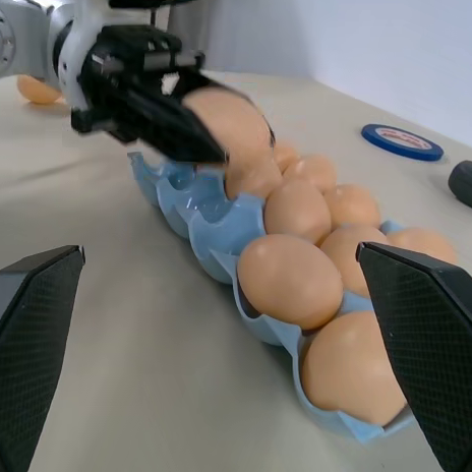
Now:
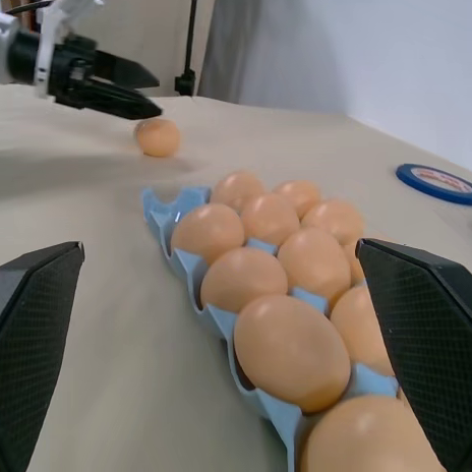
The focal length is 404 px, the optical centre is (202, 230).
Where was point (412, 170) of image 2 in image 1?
[376, 130]
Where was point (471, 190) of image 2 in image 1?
[430, 147]
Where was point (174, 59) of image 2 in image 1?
hidden
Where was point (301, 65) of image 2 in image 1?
[267, 29]
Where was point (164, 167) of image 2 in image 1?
hidden
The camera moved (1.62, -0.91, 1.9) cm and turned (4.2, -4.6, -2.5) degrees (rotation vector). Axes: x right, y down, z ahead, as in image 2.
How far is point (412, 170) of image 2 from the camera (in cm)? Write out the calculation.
Match in image 1: (376, 130)
Lens distortion: small
Without the rotation = (376, 130) rotated by (-4.2, 4.6, 2.5) degrees = (417, 166)
Shift in x = 417 - 412 = 5 px, too small to triangulate
Estimated depth ≈ 53.1 cm
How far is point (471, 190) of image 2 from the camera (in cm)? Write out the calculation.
Match in image 1: (430, 147)
Lens distortion: small
Without the rotation = (430, 147) rotated by (-4.2, 4.6, 2.5) degrees = (475, 185)
Shift in y = 185 - 190 = -5 px, too small to triangulate
Estimated depth ≈ 50.3 cm
